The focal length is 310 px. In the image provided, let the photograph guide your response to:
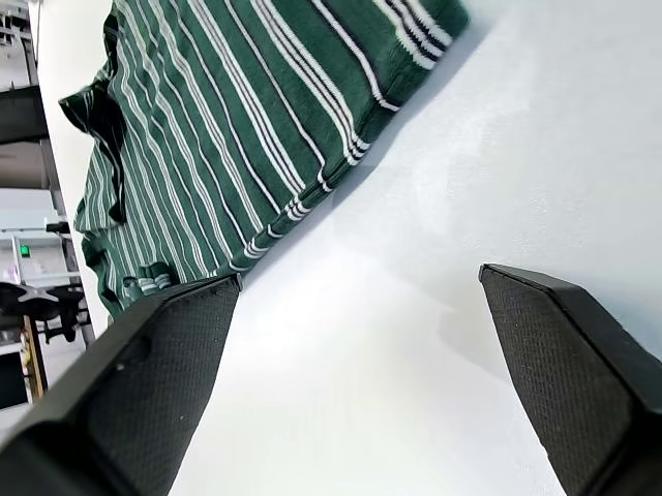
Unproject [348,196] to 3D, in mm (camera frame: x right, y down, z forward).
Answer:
(3, -32, 147)

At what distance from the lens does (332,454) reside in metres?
0.176

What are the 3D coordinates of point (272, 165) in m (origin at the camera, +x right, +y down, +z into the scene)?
(-0.037, -0.054, 0.169)

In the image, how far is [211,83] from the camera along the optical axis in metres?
0.195

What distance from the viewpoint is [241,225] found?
0.199 metres

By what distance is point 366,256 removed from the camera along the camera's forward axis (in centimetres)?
14.5

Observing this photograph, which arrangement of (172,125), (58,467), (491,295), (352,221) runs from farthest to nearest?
(172,125) > (352,221) > (491,295) > (58,467)

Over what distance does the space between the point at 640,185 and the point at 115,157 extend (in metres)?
0.426

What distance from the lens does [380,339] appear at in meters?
0.146

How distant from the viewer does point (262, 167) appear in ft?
0.574

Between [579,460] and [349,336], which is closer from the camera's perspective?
[579,460]

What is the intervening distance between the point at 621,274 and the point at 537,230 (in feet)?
0.080

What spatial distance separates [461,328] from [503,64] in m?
0.090

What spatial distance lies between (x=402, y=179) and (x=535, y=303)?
7.2 centimetres

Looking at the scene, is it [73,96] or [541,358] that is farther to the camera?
[73,96]

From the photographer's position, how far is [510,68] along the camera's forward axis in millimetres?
98

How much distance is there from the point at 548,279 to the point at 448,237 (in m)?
0.045

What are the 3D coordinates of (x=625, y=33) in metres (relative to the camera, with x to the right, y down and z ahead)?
(0.075, -0.062, 0.081)

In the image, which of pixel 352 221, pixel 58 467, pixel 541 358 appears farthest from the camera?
pixel 352 221

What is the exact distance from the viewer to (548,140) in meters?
0.095

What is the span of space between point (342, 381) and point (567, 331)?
122 millimetres

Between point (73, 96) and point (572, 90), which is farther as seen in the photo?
point (73, 96)

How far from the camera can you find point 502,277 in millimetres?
86
